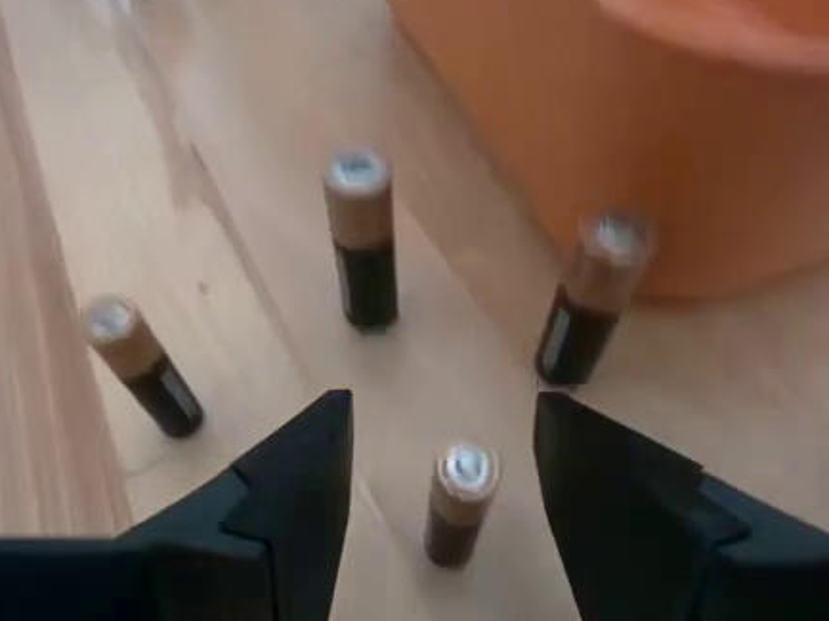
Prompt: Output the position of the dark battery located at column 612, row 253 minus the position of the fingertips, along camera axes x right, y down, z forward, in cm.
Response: (2.8, -2.7, -0.3)

